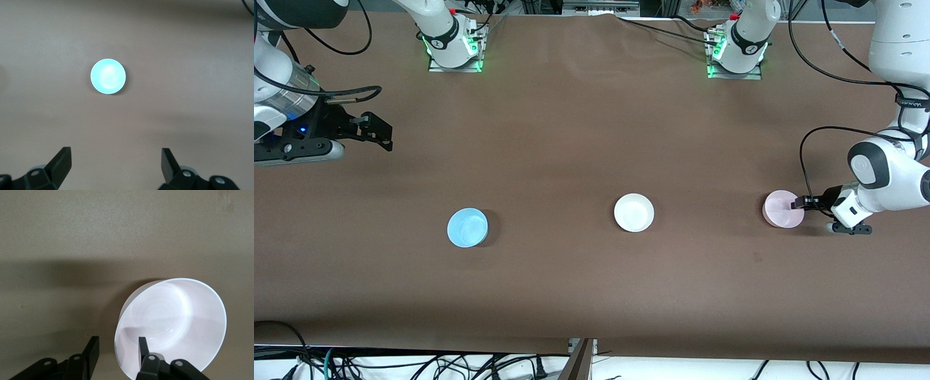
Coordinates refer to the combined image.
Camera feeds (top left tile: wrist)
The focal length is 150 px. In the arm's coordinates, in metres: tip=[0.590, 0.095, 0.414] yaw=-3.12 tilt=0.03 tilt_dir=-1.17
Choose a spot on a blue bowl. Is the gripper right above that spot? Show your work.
Blue bowl: at (108, 76)
Spot straight below the gripper: (125, 101)
Offset right in the picture ~ -0.059 m
Offset up in the picture ~ 0.091 m
Picture right, in the arm's axes = (cos(yaw), sin(yaw)) = (cos(-3.12), sin(-3.12)) = (-1.000, -0.022)
Picture up, in the arm's axes = (-sin(yaw), cos(yaw)) = (0.022, -1.000)
Move = offset right * picture right + offset up * picture up = -0.059 * (-1.000, -0.022) + 0.091 * (0.022, -1.000) = (0.061, -0.090) m
New position = tip + move = (0.590, 0.095) + (0.061, -0.090) = (0.651, 0.005) m
Distance to move = sqrt(0.061**2 + (-0.090)**2) = 0.109 m
Lined up (within 0.02 m)? 0.109 >= 0.02, so no
